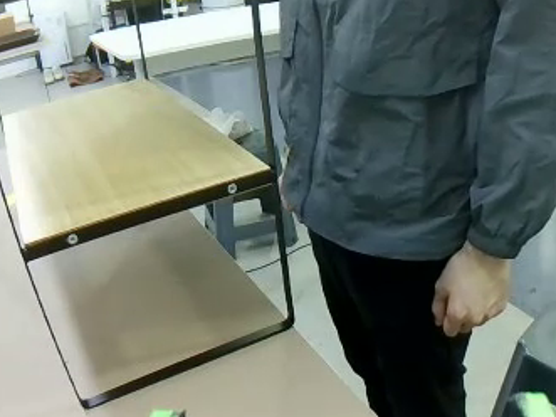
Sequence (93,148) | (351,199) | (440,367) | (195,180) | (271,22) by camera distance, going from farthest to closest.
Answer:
(271,22)
(440,367)
(351,199)
(93,148)
(195,180)

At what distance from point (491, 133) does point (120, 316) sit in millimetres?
415

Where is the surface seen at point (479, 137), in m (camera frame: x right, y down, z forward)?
(0.202, -0.074, 0.583)

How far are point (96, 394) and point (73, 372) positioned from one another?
0.045m

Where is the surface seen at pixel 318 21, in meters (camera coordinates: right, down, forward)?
(0.045, -0.219, 0.683)

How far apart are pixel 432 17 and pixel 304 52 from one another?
19.7 centimetres

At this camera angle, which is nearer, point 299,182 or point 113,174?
point 113,174

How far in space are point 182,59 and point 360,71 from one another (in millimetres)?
1321

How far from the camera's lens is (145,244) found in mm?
734

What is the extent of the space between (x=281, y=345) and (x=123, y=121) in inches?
11.59

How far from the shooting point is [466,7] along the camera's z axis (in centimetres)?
55.4

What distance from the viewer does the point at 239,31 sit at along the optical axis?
1.992 meters

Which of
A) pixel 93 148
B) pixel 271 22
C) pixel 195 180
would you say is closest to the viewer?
pixel 195 180

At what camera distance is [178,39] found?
197.9 centimetres

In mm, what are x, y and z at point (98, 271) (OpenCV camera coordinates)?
(-211, 72, 686)

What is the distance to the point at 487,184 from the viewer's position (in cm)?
58.5

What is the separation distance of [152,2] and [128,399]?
5415 mm

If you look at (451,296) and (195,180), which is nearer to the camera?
(195,180)

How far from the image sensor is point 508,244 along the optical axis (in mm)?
594

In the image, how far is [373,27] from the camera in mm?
590

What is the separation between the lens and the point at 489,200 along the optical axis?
1.905ft

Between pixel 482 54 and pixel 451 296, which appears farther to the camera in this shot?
pixel 451 296

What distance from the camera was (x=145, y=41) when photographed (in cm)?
201.8
